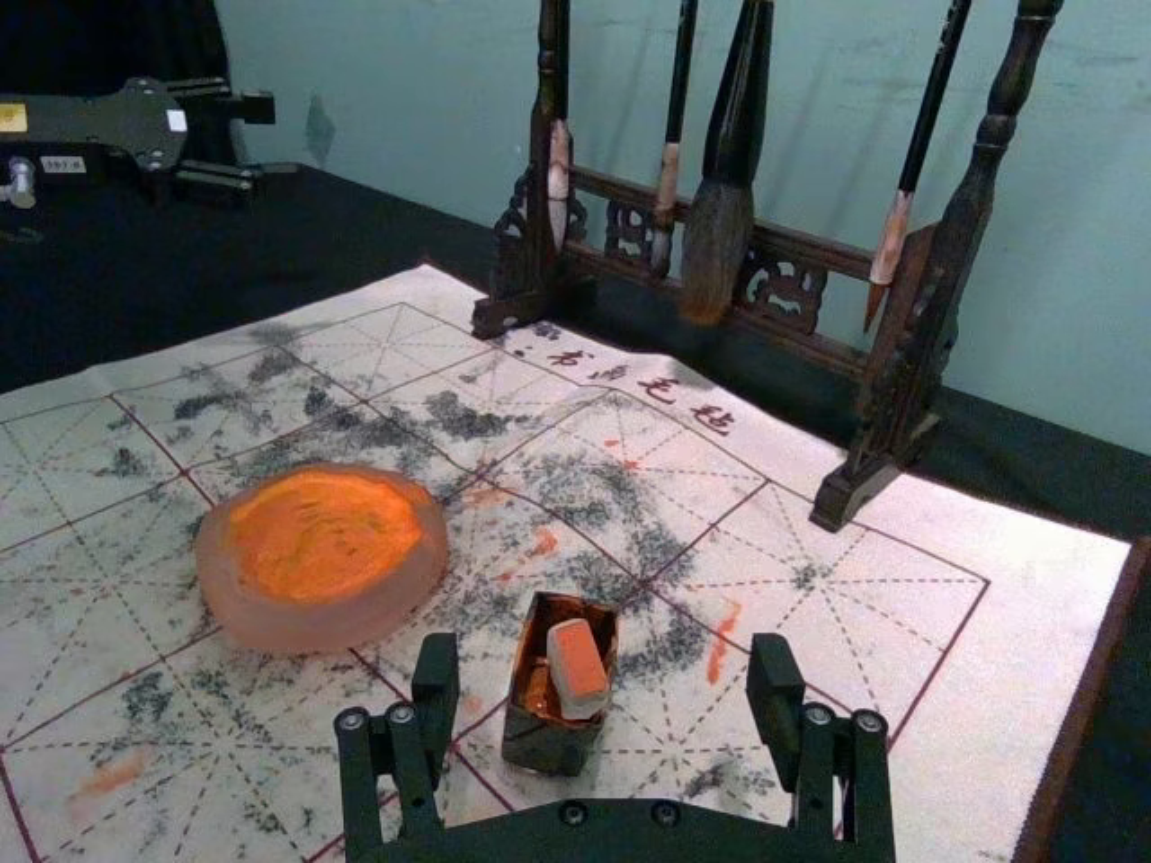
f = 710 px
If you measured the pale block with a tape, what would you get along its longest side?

25 mm.

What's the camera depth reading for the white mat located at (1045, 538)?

301 mm.

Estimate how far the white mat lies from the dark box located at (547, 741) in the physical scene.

238 mm.

